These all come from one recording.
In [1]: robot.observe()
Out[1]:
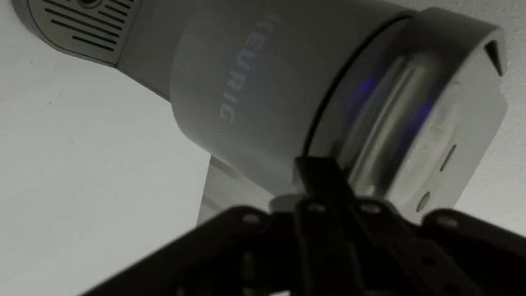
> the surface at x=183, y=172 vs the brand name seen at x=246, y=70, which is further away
the surface at x=183, y=172
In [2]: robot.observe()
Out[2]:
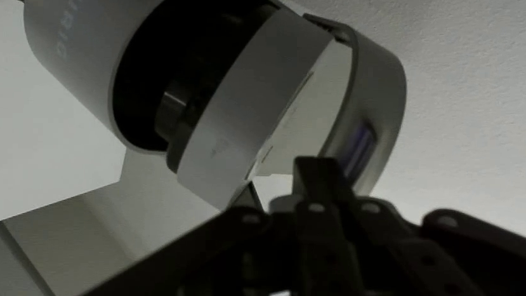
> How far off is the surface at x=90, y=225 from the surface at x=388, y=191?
~77 centimeters
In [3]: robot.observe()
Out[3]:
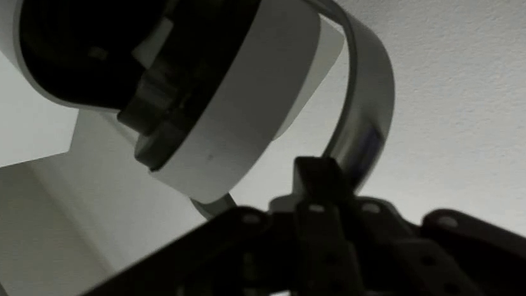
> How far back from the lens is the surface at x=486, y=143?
~55 centimeters
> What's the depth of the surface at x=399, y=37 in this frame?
~57 centimeters
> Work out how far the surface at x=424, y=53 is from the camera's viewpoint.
~56 centimeters
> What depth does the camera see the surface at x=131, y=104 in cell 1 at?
~47 centimeters
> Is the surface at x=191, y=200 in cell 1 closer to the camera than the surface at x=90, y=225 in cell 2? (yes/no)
yes
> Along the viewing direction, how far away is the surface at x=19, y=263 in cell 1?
~46 centimeters
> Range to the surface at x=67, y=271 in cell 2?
~104 centimeters
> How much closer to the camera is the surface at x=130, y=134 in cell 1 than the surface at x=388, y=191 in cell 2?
19 centimeters
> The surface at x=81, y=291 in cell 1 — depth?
~56 centimeters
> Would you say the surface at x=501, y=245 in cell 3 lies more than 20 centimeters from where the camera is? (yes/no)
no
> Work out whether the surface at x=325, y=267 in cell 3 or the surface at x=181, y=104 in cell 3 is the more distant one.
the surface at x=181, y=104 in cell 3
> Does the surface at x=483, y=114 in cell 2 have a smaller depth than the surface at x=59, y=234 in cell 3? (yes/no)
yes
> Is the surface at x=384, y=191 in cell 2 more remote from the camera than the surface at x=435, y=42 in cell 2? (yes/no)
yes
